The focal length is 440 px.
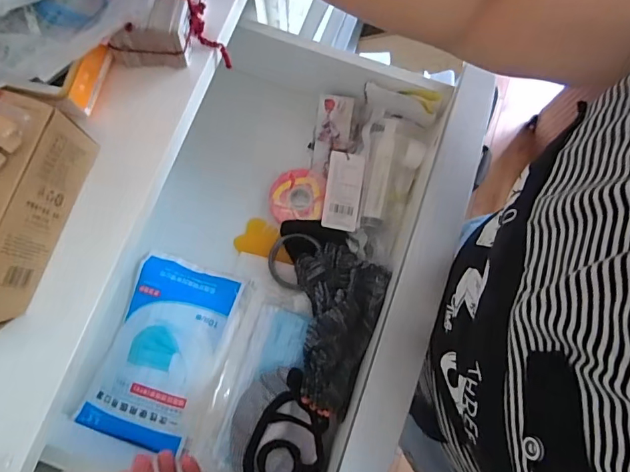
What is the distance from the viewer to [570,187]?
27.1 cm

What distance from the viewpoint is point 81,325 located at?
0.503m

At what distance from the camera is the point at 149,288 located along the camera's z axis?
20.89 inches

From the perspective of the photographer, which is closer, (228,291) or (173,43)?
(173,43)

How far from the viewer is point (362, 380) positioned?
1.522 ft

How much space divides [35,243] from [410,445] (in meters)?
0.582

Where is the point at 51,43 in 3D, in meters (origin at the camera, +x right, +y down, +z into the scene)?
(-0.205, -0.150, 0.345)

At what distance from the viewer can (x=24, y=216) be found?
34.9 centimetres

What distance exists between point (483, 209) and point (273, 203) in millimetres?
1022

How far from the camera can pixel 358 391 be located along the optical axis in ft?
1.510

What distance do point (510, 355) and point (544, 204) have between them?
0.320 ft

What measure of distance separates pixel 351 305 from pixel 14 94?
0.357m

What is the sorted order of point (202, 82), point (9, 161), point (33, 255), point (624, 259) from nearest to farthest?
point (624, 259) < point (9, 161) < point (33, 255) < point (202, 82)

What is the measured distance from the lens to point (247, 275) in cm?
55.6

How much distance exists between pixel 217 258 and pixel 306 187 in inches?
5.76

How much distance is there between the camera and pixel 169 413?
0.503 metres

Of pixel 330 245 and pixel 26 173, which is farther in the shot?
pixel 330 245

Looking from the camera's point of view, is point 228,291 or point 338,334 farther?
point 228,291

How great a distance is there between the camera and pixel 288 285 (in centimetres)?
54.6

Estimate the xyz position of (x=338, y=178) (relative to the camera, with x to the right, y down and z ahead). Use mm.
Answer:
(30, -74, 570)

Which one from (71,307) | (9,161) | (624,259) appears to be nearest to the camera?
(624,259)

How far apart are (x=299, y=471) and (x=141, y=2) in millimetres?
462

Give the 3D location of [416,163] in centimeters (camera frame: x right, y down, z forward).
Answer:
(12.8, -9.3, 56.4)
